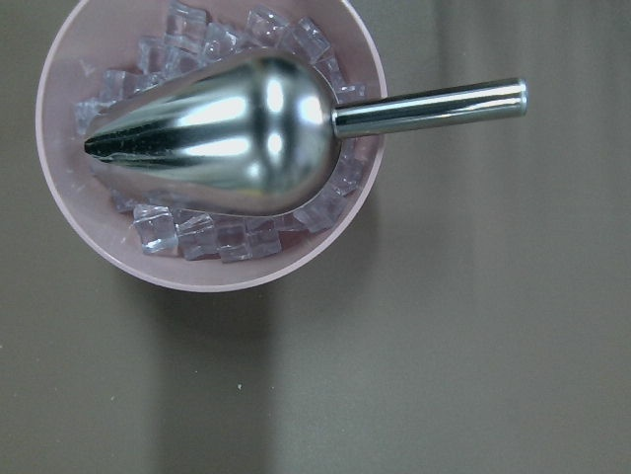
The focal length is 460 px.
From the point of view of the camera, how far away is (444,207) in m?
0.348

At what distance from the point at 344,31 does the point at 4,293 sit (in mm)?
323

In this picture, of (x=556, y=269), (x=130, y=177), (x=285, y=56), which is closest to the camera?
(x=285, y=56)

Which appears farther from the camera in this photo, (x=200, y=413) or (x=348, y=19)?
(x=200, y=413)

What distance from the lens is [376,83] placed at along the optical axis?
0.262 m

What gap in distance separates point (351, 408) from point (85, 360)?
0.209 m

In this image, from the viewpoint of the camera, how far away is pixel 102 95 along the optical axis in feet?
0.961

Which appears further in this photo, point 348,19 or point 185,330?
point 185,330

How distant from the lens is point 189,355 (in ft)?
1.153

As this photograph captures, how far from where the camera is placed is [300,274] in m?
0.350

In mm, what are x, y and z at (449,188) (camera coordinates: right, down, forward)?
(101, -36, 348)

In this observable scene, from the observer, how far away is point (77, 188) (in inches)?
10.77

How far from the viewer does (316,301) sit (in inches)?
13.74

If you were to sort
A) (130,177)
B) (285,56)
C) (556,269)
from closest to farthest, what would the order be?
1. (285,56)
2. (130,177)
3. (556,269)

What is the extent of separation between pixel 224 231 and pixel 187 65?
110 millimetres

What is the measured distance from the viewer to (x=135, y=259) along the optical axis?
0.271 m

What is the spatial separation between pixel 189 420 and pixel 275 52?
272 mm

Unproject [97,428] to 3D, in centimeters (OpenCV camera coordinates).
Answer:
(-17.0, 14.9, 35.2)

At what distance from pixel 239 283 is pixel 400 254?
14.5 cm

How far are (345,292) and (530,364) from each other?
0.149 metres

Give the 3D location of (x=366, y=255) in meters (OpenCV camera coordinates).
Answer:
(0.038, 0.015, 0.349)

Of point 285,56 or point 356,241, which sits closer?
point 285,56

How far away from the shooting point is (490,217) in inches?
13.62
